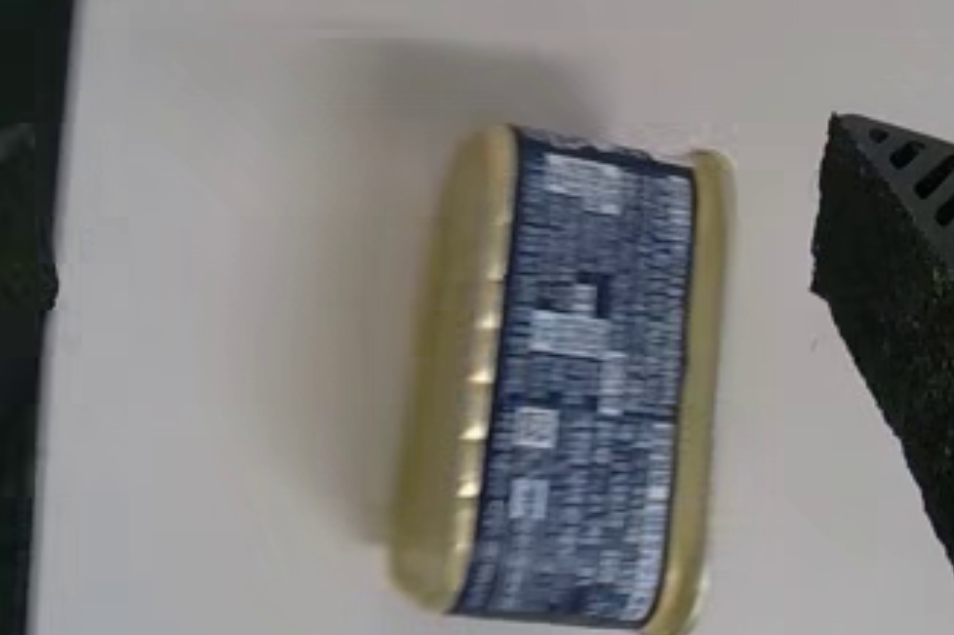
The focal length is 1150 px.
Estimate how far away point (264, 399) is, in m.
0.246
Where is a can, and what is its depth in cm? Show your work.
Location: (551, 504)
Opposite edges: (540, 619), (597, 146)
Size in pixels = sqrt((597 - 540)^2 + (619 - 146)^2) = 476 px
Actual size: about 9.1 cm
Distance from the camera = focal length * actual size / size in pixels = 1150 * 9.1 / 476 = 22.0 cm
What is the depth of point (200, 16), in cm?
25.2
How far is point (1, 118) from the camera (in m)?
0.233
